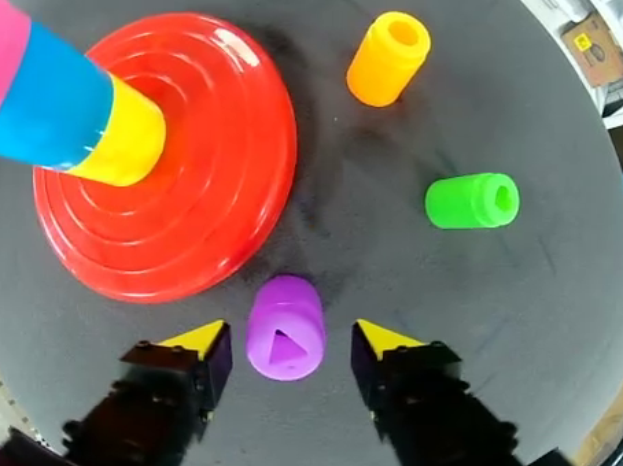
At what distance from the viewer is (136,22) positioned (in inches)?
4.63

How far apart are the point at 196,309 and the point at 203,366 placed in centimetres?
7.7

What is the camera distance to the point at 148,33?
11.8 cm

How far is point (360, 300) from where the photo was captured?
15.3 cm

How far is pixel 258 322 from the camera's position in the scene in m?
0.104

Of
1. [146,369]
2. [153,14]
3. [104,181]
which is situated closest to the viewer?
[146,369]

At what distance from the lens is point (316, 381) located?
15.5 cm

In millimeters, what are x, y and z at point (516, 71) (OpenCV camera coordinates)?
(155, -117, 150)

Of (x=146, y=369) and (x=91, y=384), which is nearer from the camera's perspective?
(x=146, y=369)

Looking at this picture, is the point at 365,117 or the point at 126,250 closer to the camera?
the point at 126,250

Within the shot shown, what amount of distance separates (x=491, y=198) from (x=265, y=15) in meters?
0.163

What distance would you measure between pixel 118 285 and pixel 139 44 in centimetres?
13.5

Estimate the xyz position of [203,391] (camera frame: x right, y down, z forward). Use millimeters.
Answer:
(-33, 51, 78)

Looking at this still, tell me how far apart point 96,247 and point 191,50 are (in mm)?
115

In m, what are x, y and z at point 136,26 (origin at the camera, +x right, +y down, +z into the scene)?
(-0.105, -0.124, 0.118)

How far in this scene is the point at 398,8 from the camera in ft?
0.474

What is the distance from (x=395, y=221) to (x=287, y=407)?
12.8 centimetres

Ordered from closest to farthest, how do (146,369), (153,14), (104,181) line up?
1. (146,369)
2. (104,181)
3. (153,14)

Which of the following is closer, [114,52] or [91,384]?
[114,52]

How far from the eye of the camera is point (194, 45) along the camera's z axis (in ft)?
0.394

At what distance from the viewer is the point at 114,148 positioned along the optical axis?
0.090m

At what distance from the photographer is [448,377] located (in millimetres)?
70

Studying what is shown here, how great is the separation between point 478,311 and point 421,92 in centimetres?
13.9
